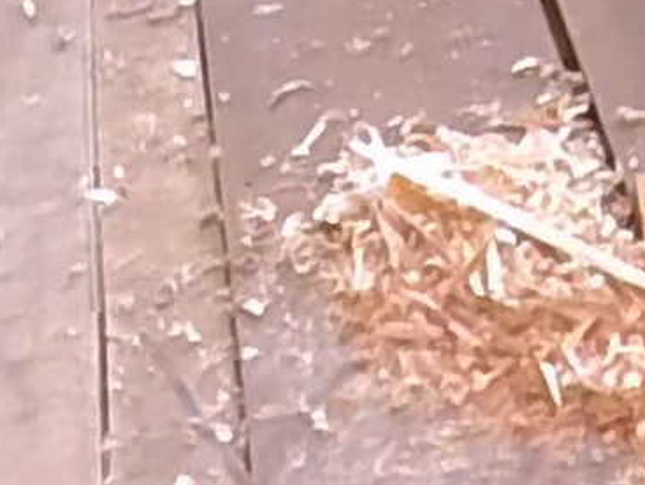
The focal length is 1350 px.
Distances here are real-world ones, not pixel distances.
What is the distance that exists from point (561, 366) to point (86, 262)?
0.247 metres

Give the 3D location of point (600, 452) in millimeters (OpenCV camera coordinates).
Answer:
(119, 90, 584)

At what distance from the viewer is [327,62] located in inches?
29.50

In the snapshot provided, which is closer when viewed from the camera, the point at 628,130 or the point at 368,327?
the point at 368,327

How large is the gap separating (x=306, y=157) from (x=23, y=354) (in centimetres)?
17.5

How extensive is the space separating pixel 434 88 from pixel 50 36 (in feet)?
0.750

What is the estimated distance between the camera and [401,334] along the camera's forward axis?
62.3 centimetres

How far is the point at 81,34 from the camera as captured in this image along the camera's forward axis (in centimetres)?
78.3

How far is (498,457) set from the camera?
58.7 cm

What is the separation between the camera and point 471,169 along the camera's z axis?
26.35 inches

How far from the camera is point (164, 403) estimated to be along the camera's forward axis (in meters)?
0.627

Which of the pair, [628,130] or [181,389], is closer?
[181,389]

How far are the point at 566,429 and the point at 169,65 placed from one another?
32.0 centimetres

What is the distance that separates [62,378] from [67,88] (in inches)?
8.11

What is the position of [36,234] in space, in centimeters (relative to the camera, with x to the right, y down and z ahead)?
(-14.8, -0.4, 69.9)

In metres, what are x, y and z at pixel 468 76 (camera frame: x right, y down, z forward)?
(0.080, -0.091, 0.734)

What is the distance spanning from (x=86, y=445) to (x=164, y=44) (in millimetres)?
269

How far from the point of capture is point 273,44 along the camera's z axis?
757 mm

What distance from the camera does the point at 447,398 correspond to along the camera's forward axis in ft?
1.975

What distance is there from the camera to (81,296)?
2.214 feet

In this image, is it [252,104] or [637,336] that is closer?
[637,336]
